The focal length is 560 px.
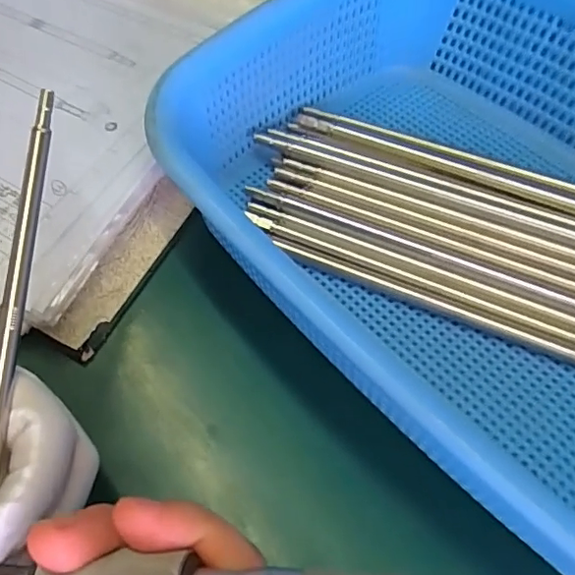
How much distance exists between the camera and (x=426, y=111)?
36.1cm

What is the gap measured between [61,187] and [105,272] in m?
0.049

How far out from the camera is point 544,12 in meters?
0.298

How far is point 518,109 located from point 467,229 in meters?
0.094

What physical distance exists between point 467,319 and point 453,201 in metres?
0.058

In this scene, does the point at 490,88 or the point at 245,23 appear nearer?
the point at 245,23

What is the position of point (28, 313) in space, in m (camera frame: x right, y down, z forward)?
(-0.121, 0.011, 0.236)

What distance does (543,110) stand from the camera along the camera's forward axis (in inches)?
12.76

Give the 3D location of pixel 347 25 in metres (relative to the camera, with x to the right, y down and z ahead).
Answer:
(0.027, -0.141, 0.311)

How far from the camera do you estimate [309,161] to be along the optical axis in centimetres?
29.7

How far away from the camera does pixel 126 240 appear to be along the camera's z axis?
28.5 cm

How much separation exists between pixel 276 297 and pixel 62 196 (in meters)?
0.119

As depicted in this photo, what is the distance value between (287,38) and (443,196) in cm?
11.1

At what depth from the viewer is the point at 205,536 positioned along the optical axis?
147mm

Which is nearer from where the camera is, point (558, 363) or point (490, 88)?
point (558, 363)

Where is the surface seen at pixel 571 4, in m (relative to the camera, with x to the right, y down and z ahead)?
(0.125, -0.131, 0.288)

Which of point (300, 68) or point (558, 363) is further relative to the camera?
point (300, 68)

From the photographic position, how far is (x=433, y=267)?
0.912ft

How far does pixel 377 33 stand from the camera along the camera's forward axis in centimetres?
32.8

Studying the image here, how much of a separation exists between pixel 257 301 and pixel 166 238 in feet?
0.198

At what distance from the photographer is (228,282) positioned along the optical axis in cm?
28.0
